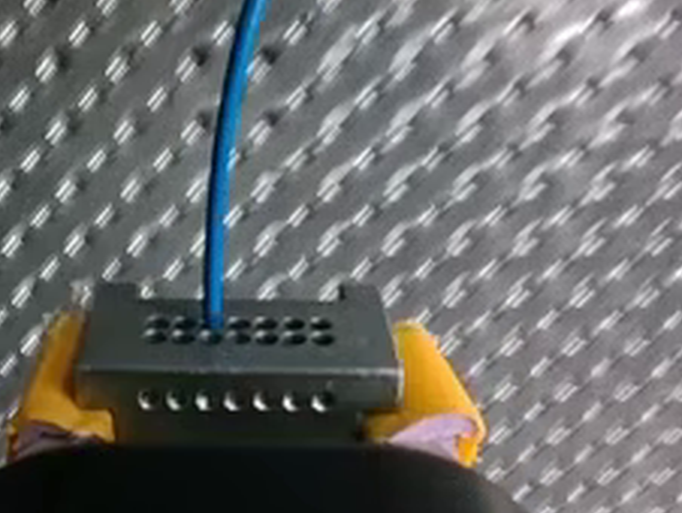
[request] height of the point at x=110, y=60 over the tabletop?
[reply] ~0mm
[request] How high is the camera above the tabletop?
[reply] ~244mm
